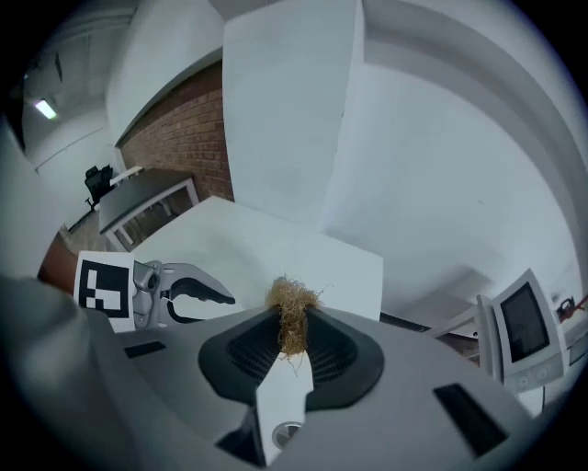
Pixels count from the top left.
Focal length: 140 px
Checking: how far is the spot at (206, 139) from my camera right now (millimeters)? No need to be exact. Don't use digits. Six hundred seventy-nine millimetres.
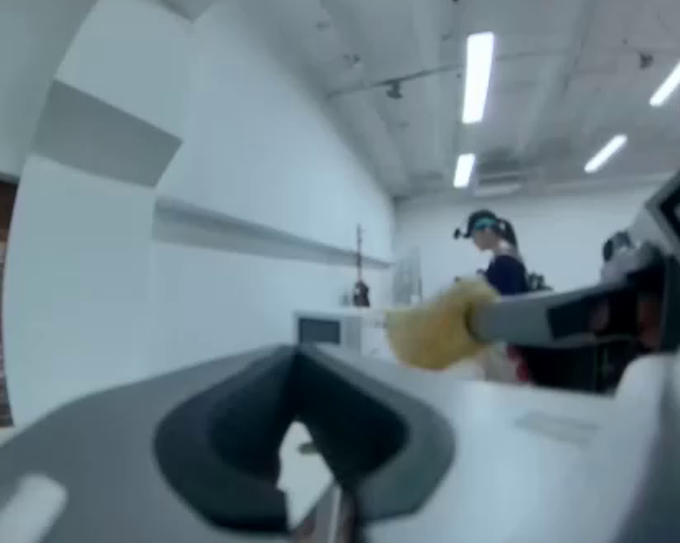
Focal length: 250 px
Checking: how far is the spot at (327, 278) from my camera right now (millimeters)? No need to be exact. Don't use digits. Two thousand three hundred eighty-nine millimetres.
